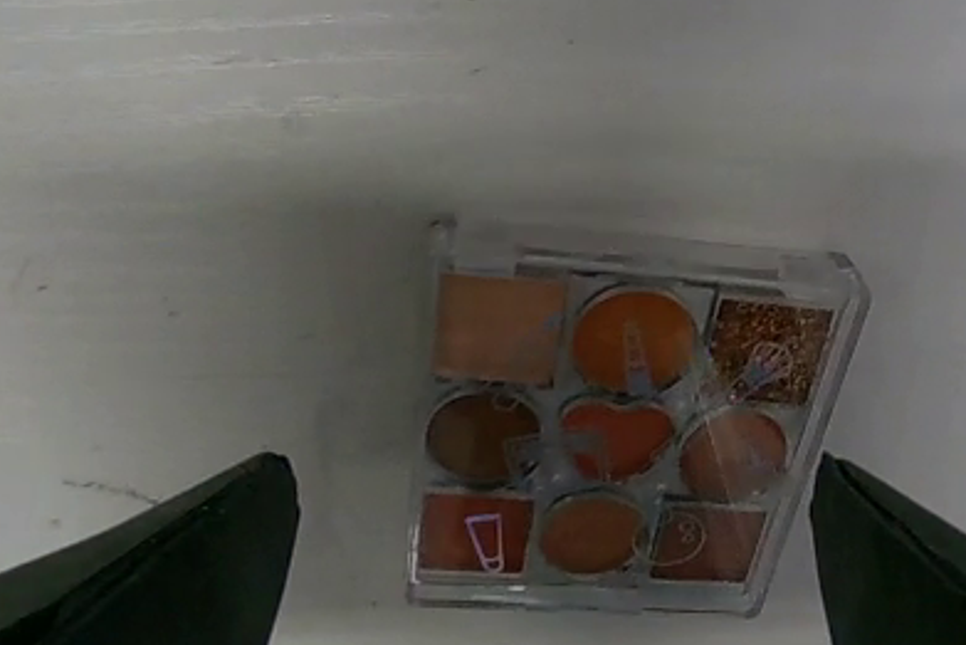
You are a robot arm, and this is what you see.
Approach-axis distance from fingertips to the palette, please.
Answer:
about 13 mm
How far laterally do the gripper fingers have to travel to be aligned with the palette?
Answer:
12 mm to the right
